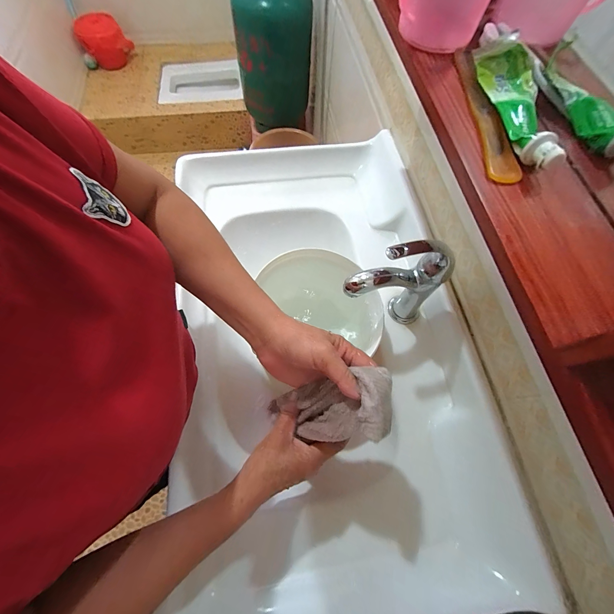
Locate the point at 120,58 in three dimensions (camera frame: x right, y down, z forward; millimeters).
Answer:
(-1107, -1475, 1674)

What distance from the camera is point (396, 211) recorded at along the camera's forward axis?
57.6 centimetres

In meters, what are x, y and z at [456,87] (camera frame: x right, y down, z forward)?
(0.154, -0.226, 0.291)

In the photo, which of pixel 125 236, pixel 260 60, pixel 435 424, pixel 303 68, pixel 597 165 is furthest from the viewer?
pixel 303 68

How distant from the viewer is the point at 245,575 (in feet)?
1.203

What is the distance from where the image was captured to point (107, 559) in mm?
261

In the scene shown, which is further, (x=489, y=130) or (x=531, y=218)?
(x=489, y=130)

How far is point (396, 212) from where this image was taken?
0.576 m

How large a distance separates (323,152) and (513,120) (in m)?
0.446

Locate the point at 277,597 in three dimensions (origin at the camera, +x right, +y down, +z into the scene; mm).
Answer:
(-37, 364, 354)

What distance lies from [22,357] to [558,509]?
0.526m

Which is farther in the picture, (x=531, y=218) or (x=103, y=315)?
(x=531, y=218)

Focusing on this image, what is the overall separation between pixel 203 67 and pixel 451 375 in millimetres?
2353

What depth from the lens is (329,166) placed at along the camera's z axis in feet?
2.098

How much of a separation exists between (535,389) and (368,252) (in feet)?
1.197

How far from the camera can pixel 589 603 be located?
12.00 inches

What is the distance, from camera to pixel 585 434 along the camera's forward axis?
17.7cm

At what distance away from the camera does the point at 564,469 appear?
315mm

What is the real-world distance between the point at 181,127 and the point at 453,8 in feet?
5.873

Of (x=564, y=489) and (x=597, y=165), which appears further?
(x=564, y=489)

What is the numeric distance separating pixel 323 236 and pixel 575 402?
510 mm

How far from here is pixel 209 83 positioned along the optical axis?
1.870 meters

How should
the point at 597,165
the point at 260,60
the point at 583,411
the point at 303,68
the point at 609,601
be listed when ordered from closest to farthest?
1. the point at 583,411
2. the point at 597,165
3. the point at 609,601
4. the point at 260,60
5. the point at 303,68
